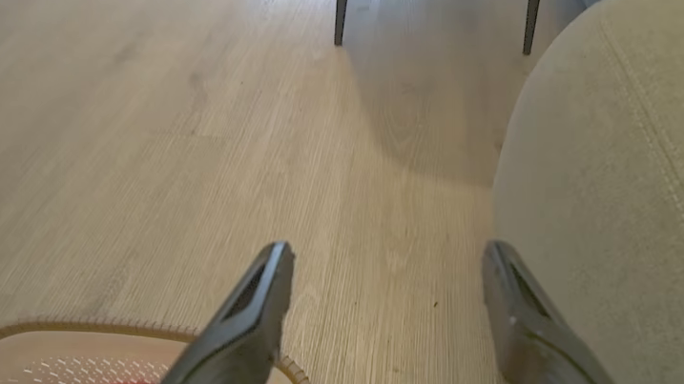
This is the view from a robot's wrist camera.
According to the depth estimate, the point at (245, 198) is 68 centimetres from the camera.
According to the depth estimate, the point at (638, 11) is 33 centimetres from the camera.
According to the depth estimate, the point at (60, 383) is 40 centimetres from the camera.
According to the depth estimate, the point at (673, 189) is 22 centimetres from the camera.
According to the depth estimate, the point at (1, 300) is 59 centimetres from the camera.
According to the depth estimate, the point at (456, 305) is 55 centimetres from the camera.
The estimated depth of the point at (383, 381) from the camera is 49 centimetres.
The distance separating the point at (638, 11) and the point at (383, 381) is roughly 41 centimetres.
